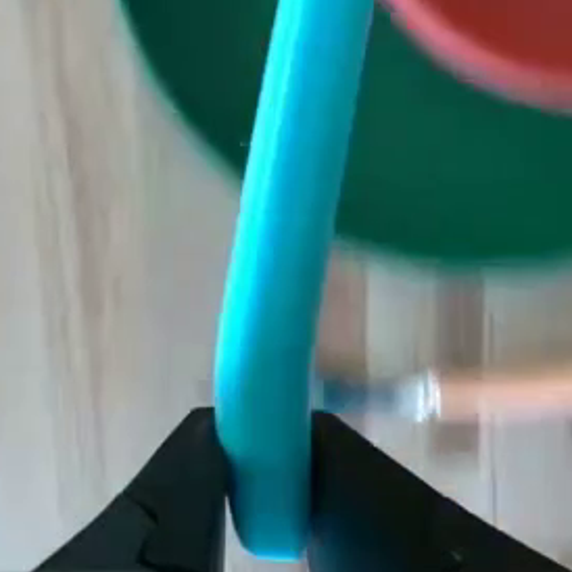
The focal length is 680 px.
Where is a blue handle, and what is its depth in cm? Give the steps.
Location: (280, 259)
Endpoints: (234, 242), (326, 253)
Size in pixels = sqrt((326 - 234)^2 + (253 - 242)^2) = 93 px
True size: about 1.1 cm
Distance = focal length * true size / size in pixels = 680 * 1.1 / 93 = 8.0 cm
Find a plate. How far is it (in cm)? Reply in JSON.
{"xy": [458, 186], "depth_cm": 23.9}
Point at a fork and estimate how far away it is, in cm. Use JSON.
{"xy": [562, 387], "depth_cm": 25.6}
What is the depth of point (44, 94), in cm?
25.9
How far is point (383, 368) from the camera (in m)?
0.263
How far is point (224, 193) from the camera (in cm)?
25.8
